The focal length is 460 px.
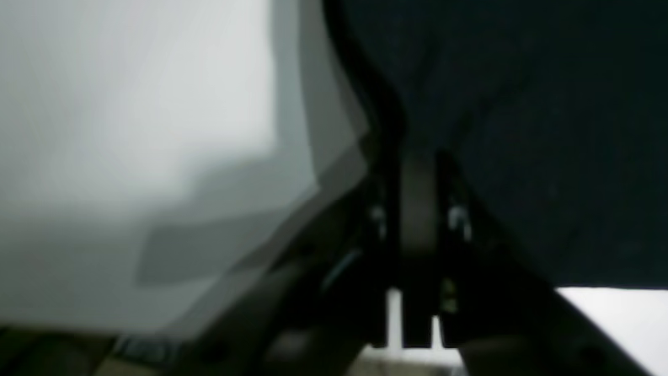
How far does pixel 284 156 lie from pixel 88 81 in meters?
0.047

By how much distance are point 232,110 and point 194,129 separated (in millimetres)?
10

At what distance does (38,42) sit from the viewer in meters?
0.115

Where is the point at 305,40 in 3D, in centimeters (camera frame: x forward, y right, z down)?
(12.1, -0.7, -3.8)

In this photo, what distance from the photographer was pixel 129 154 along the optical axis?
11.8 cm

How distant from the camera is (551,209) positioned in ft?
0.413

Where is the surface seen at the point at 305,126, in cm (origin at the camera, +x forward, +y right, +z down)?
(12.4, -0.7, -1.6)

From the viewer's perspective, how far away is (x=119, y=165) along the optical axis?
0.117 metres

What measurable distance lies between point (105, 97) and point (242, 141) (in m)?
0.032

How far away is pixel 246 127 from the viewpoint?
0.396 feet

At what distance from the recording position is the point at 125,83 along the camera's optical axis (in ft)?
0.384

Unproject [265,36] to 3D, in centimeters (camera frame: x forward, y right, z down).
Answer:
(12.0, -1.7, -3.9)

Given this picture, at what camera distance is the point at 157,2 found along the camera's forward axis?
0.385ft

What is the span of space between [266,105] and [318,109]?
0.043 feet

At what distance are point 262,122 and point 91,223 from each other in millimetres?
46

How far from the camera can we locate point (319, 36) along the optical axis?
120mm

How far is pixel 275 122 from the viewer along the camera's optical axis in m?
0.122
